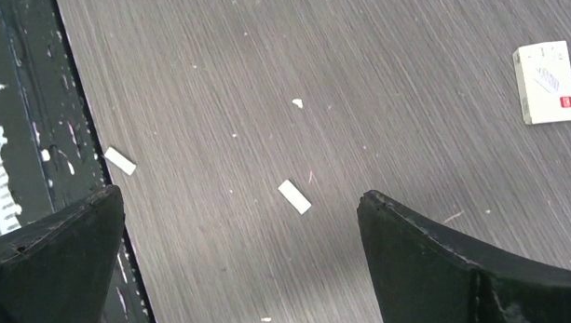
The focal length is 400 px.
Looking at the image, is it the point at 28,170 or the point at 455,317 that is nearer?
the point at 455,317

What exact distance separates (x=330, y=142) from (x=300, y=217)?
0.067 m

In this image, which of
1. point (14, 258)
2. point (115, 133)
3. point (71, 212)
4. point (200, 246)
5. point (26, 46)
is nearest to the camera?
point (14, 258)

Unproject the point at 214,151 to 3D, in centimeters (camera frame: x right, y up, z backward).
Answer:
(-6.4, 0.9, -36.0)

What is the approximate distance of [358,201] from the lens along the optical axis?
0.337 meters

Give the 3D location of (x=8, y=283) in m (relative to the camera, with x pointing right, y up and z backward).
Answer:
(-0.054, -0.024, -0.074)

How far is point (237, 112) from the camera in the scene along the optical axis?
1.182 ft

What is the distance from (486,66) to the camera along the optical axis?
0.332 metres

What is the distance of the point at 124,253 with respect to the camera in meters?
0.363

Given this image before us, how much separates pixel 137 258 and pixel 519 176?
12.74 inches

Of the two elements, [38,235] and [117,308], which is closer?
[38,235]

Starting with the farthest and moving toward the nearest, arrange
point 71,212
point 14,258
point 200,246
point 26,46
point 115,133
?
point 26,46
point 115,133
point 200,246
point 71,212
point 14,258

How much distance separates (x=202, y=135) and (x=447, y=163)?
0.207m

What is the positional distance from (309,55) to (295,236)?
0.516ft

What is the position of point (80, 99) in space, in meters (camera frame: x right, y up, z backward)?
(-0.207, 0.063, -0.388)

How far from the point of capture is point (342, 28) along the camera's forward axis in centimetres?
35.3

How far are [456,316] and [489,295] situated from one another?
1.4 cm

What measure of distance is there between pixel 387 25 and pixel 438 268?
29.4cm

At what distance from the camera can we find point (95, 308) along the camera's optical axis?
11.9 cm

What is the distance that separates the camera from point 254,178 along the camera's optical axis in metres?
0.352

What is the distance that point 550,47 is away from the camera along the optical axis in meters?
0.312

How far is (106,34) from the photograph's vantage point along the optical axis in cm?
39.0

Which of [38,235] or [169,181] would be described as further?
[169,181]
